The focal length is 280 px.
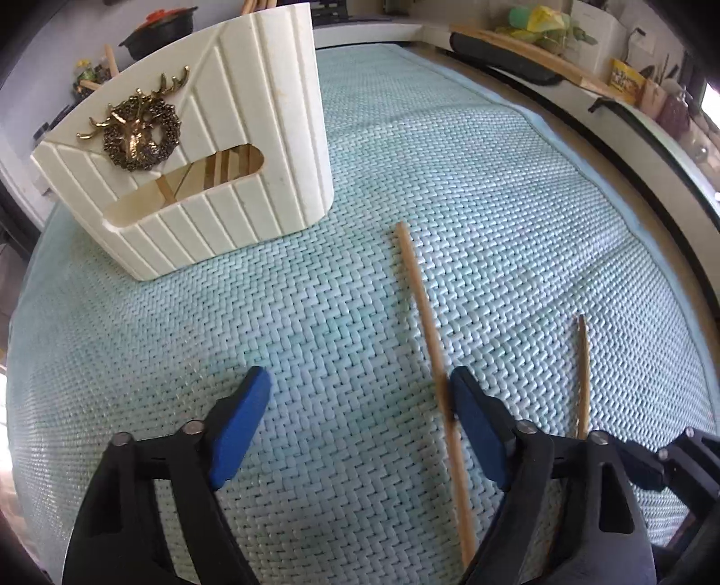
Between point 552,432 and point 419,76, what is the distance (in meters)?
0.444

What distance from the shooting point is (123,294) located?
0.150 meters

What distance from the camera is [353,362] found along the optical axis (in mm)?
124

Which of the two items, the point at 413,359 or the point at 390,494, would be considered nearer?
the point at 390,494

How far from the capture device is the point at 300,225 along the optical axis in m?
0.156

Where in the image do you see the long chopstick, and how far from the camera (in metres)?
(423, 315), 0.132 metres

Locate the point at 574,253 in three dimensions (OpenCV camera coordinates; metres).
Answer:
(0.153, -0.031, 0.150)

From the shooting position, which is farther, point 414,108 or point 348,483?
point 414,108

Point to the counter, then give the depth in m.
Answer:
(495,179), 0.183 m

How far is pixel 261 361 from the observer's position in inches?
4.93

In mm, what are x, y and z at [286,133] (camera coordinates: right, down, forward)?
(-31, -72, 104)

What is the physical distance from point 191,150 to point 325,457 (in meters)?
0.144

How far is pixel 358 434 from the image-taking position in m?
0.109

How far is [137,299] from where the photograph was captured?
5.82 inches

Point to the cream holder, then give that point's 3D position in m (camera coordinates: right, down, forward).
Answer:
(189, 157), at (-0.074, -0.062, 0.094)

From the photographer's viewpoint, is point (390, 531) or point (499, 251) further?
point (499, 251)

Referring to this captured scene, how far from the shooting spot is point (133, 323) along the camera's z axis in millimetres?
139

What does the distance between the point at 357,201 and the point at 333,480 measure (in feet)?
0.517

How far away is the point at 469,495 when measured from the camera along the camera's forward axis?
0.092 m

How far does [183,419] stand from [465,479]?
13.8cm
